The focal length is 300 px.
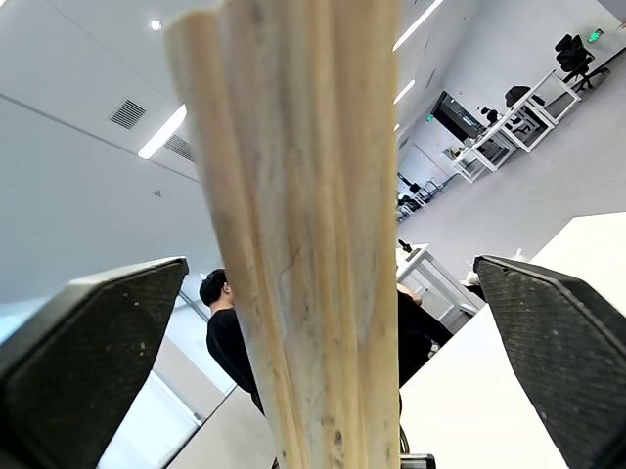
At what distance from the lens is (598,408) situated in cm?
5.7

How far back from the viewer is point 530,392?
7.7 centimetres

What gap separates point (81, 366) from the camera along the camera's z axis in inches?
2.04

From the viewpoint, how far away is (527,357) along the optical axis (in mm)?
77

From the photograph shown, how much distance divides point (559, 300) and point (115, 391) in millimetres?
95

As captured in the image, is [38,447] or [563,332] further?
[563,332]

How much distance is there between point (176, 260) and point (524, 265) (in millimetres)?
100

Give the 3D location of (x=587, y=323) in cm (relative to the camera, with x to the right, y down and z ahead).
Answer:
(5.1, 1.4, 5.7)

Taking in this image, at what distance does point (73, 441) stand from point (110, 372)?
0.043 ft

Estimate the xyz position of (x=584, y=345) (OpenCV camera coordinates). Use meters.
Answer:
(0.051, 0.019, 0.059)

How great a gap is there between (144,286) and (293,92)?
5.8 centimetres

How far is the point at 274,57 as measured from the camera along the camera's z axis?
5.0 cm

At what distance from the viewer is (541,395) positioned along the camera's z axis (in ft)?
0.235

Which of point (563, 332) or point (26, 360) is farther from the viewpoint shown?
point (563, 332)

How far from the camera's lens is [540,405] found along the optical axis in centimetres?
7.2

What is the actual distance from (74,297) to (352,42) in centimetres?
6.7

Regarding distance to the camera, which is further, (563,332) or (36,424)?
(563,332)

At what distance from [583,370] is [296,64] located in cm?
8.0

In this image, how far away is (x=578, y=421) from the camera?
61 millimetres

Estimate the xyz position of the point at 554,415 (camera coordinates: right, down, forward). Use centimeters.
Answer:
(5.3, 3.9, 6.8)

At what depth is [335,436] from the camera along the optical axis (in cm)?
9.4
